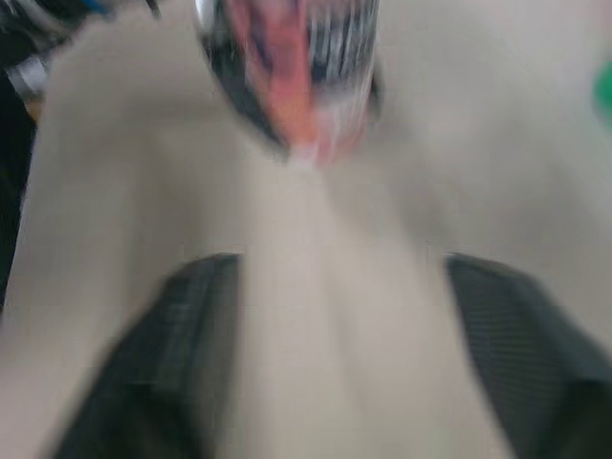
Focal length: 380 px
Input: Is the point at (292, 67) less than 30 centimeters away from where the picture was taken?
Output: Yes.
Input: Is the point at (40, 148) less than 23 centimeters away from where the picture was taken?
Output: No.
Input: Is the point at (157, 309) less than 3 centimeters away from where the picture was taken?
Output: No.
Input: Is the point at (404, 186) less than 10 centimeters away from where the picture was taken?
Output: No.
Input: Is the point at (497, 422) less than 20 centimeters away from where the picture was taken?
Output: Yes.
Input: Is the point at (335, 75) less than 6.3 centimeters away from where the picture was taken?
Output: No.
